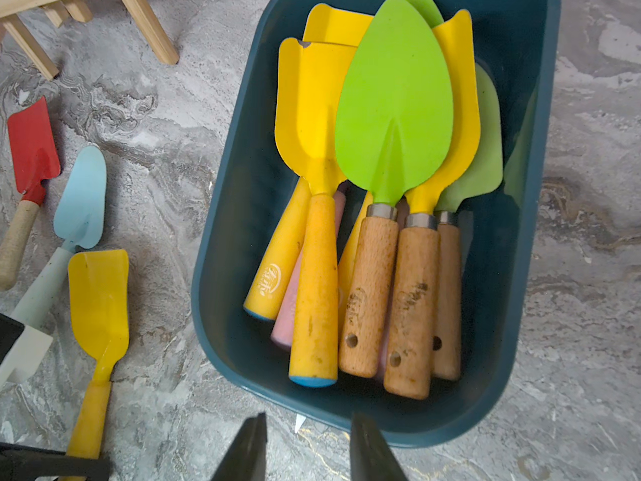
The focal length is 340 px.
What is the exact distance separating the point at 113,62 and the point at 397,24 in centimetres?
32.5

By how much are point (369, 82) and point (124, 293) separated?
241 mm

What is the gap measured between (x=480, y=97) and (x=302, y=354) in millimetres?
169

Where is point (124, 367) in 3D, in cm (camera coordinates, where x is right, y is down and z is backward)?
(-16.6, 10.0, -27.8)

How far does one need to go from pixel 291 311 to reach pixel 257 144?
0.339 ft

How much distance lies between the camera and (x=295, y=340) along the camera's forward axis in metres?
0.176

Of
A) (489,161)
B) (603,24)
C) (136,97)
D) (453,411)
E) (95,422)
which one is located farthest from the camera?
(136,97)

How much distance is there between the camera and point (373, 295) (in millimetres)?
178

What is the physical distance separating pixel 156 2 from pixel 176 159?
183 mm

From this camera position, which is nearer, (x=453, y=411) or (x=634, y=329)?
(x=453, y=411)

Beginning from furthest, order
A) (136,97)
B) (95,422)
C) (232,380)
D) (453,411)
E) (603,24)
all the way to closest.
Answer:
(136,97) → (95,422) → (603,24) → (232,380) → (453,411)

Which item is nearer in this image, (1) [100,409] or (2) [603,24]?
(2) [603,24]

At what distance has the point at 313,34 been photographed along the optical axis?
0.224 metres

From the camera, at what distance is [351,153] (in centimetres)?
21.0

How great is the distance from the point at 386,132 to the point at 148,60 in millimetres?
285

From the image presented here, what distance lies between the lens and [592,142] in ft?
0.667

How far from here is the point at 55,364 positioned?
0.302 meters

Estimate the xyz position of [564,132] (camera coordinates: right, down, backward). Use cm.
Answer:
(14.8, -6.1, -20.9)

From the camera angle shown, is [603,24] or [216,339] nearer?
[216,339]

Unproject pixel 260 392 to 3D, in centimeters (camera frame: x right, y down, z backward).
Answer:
(-3.0, 7.1, -16.5)

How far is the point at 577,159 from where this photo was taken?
20.4cm

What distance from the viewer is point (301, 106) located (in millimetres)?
218

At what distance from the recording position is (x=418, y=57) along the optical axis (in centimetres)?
18.7
